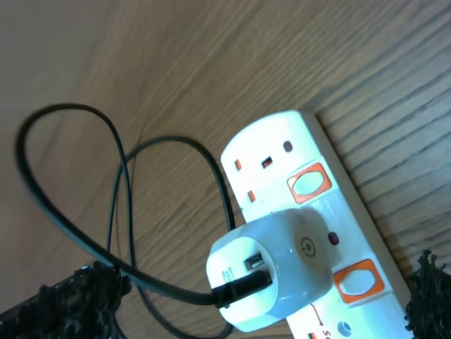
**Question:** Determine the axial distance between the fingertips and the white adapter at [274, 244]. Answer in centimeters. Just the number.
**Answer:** 3.9

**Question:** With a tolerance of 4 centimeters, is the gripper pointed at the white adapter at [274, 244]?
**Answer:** yes

